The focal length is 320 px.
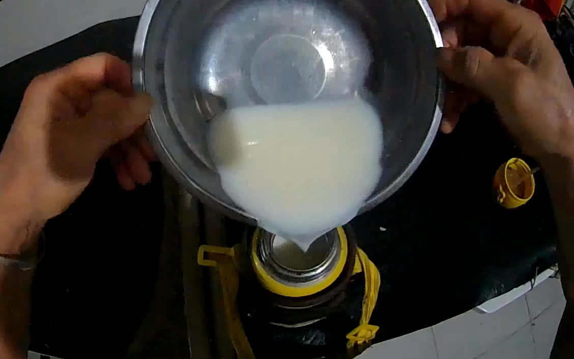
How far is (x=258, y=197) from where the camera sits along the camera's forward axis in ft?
0.629

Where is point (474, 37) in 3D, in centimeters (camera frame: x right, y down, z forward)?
(11.8, -8.0, 15.2)

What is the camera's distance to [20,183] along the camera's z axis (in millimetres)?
109

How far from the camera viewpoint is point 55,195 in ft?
0.392

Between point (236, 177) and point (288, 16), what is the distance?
0.120 metres

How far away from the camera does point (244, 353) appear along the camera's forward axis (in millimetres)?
300

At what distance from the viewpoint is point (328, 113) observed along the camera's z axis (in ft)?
0.719

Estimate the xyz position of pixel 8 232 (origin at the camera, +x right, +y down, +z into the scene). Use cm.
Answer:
(-14.6, 3.4, 11.7)

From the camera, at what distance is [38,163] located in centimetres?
11.0

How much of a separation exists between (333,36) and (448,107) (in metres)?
0.097

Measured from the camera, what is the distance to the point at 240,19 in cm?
20.0

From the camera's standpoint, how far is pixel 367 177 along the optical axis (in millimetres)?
198

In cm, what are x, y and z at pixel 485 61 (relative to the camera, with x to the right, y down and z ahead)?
(10.8, -5.8, 13.4)

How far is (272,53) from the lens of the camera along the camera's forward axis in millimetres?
212
